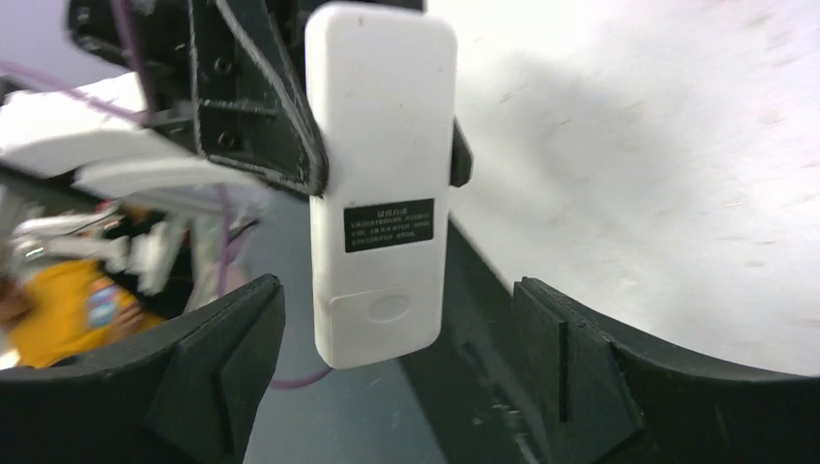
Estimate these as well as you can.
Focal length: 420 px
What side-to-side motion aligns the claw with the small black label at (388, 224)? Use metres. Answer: Maybe 0.004m left.
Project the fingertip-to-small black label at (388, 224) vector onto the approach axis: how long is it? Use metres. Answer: Roughly 0.019m.
